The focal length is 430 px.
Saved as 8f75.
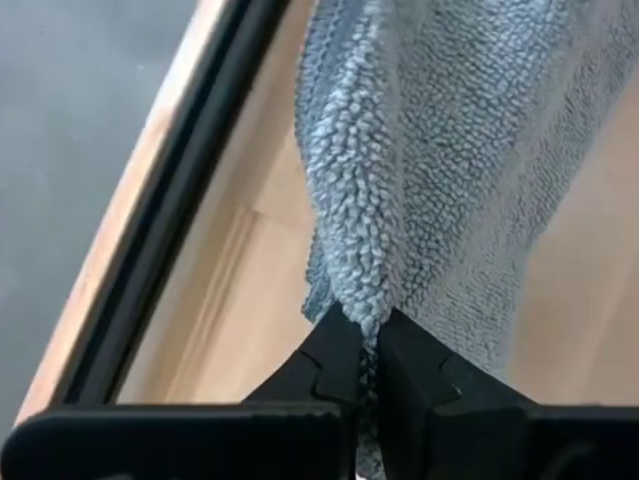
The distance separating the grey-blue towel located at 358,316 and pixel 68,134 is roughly 1359 millimeters.
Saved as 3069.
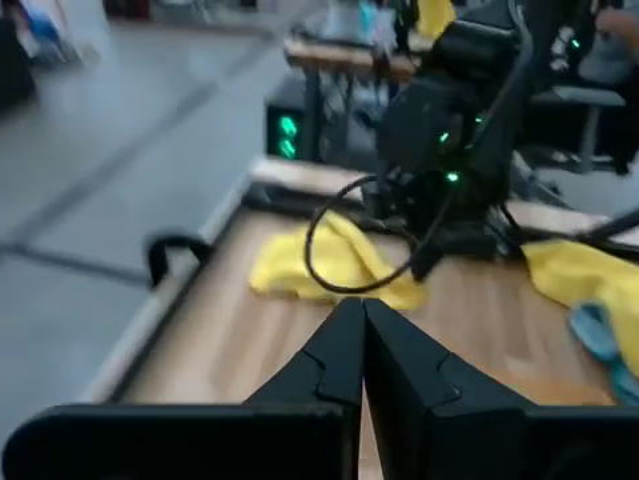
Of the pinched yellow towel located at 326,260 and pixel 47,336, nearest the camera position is the pinched yellow towel located at 326,260.
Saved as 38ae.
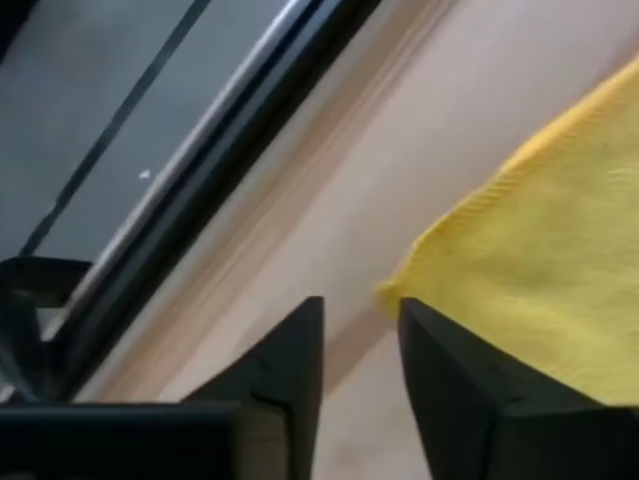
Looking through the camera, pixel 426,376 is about 83 millimeters away.
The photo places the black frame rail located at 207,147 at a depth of 190 millimeters.
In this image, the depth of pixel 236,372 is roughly 66 millimeters.
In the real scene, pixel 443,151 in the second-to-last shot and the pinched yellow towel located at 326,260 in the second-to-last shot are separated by 243 millimeters, point to point.
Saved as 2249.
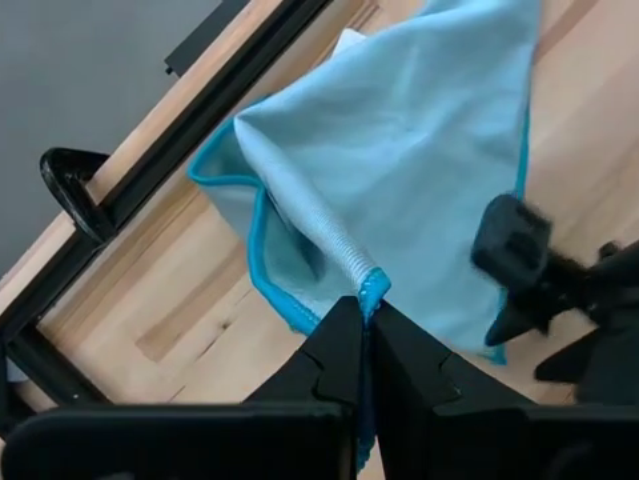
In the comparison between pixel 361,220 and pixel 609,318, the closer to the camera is pixel 609,318.
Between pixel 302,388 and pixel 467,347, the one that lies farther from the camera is pixel 467,347.
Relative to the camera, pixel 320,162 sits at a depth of 316 millimeters.
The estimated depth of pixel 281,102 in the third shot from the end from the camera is 2102 millimeters.
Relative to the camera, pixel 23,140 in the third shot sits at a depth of 1868 millimeters.
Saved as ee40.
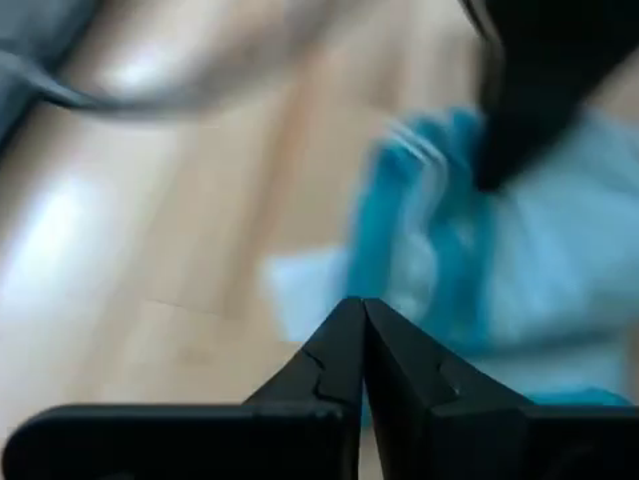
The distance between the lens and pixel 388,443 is 78 millimeters.
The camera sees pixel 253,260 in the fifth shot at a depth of 171 millimeters.
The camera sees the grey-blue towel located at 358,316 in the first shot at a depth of 89 millimeters.
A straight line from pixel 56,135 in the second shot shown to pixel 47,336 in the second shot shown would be 1700 millimeters long.
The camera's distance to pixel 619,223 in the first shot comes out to 169 millimeters.
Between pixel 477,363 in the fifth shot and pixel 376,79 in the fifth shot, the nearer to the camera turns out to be pixel 477,363 in the fifth shot.
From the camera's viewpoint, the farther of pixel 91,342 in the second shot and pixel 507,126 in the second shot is pixel 91,342 in the second shot.
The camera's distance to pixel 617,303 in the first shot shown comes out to 167 millimeters.
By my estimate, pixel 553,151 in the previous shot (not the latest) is 310 millimeters from the camera.
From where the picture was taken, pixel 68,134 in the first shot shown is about 1209 millimeters away.
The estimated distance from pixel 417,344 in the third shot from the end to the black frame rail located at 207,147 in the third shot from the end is 138 millimeters.
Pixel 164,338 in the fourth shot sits 347 millimeters from the camera.
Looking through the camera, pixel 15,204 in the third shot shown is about 1811 millimeters away.
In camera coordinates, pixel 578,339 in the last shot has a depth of 140 millimeters.
